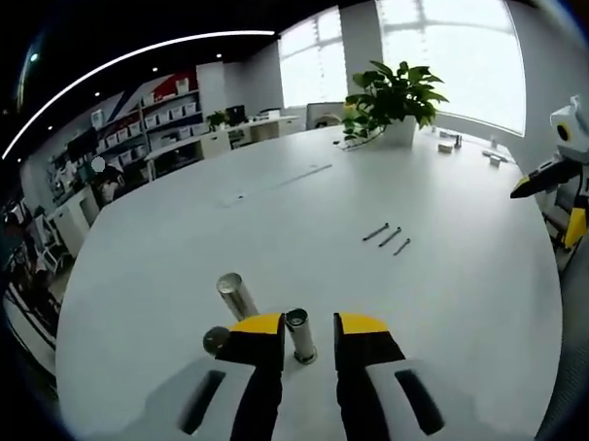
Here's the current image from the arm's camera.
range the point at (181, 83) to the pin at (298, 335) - 5.42 meters
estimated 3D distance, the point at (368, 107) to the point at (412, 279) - 0.73 meters
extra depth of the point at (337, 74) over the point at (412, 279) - 2.35 meters
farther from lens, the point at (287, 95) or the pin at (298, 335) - The point at (287, 95)
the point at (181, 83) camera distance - 3.48 meters
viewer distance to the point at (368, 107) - 0.68 meters
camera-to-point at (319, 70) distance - 2.75 meters
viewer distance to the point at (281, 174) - 0.51 meters
